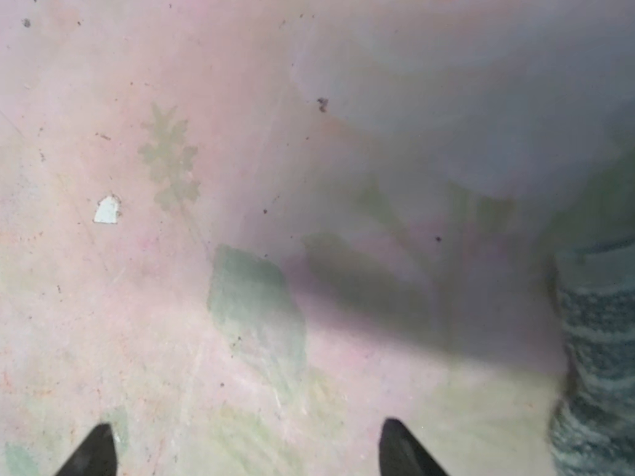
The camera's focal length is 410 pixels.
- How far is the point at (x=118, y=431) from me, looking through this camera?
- 154 millimetres
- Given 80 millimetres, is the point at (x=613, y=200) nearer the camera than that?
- Nope
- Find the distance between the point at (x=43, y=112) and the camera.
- 137 millimetres
